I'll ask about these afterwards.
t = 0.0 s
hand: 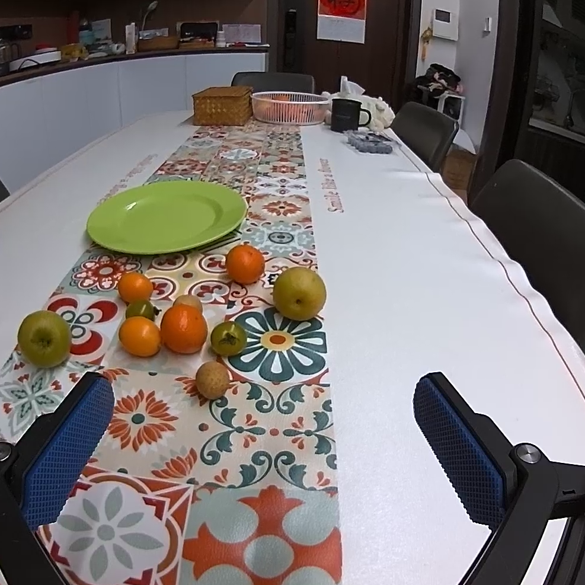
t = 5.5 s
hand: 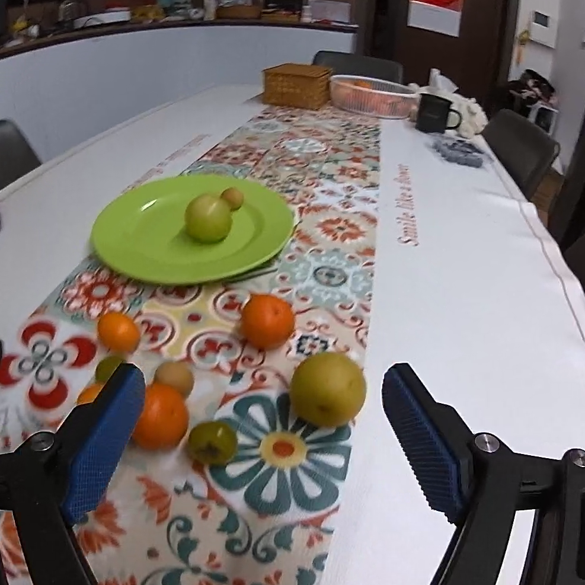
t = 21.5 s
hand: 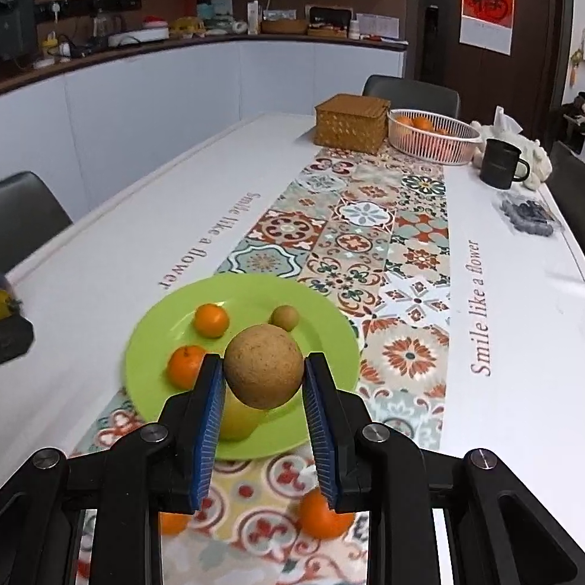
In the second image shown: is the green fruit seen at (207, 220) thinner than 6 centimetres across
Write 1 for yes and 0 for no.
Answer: 1
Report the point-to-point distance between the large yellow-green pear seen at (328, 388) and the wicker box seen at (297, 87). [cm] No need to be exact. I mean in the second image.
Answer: Estimated: 85 centimetres.
